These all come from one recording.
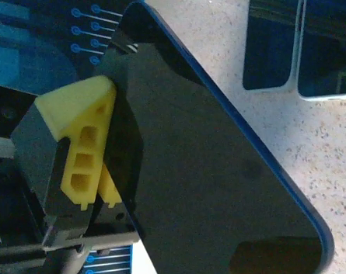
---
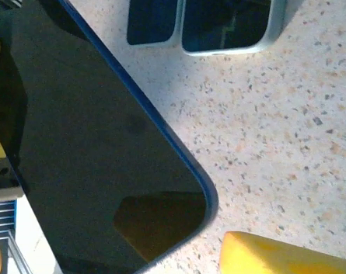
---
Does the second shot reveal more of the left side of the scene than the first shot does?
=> no
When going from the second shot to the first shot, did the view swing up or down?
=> up
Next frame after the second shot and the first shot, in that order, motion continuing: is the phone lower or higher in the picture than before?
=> lower
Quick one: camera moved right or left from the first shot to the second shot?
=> right
